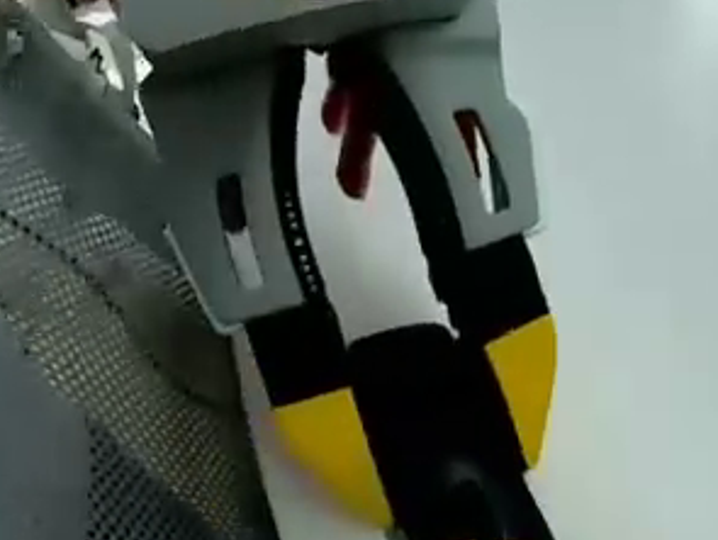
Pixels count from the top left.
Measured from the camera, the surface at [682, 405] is 0.15 metres away.
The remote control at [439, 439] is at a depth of 0.14 metres.
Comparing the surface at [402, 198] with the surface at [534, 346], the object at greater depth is the surface at [402, 198].
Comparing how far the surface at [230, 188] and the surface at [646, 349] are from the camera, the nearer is the surface at [230, 188].
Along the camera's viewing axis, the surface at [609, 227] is 0.21 metres out.
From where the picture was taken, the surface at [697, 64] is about 0.31 metres away.
